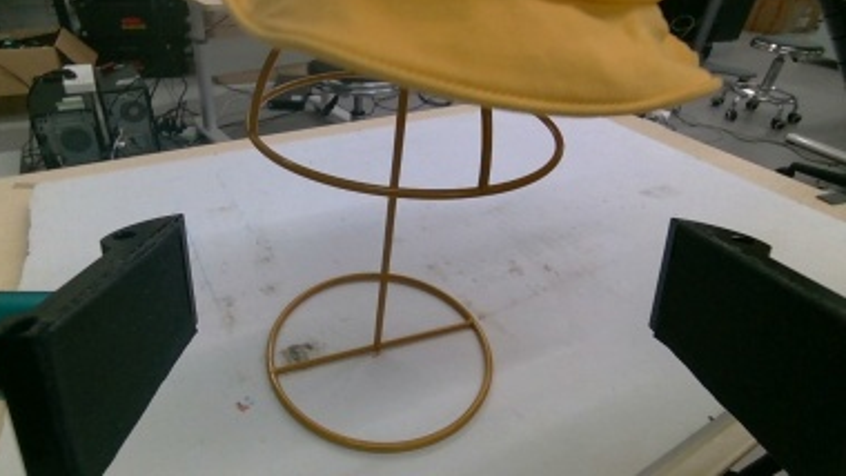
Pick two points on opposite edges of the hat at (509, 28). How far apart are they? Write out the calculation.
Real size ≈ 15.7 cm
Edge pixels: (246, 28), (666, 28)
Apparent size = 666 - 246 = 420 px
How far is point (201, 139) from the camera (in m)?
2.089
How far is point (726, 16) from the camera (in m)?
3.441
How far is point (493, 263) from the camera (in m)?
0.445
